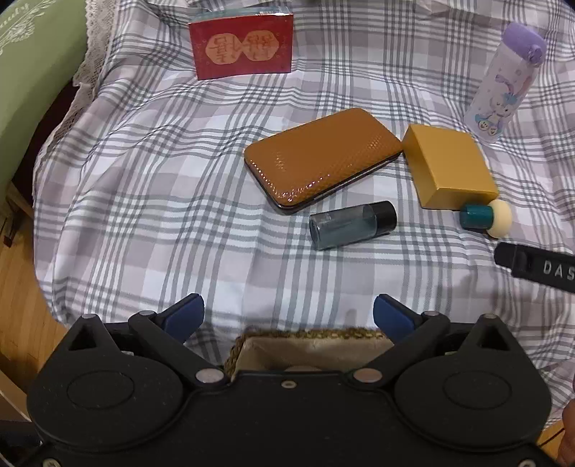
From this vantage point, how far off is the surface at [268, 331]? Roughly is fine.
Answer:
191 millimeters from the camera.
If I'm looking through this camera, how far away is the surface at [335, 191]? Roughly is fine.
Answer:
Depth: 240 millimeters.
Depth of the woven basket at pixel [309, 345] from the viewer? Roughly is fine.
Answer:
Maybe 186 millimeters.
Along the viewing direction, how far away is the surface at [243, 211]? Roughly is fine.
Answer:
About 230 millimeters from the camera.
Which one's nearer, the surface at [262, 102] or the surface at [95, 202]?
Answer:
I'd say the surface at [95, 202].
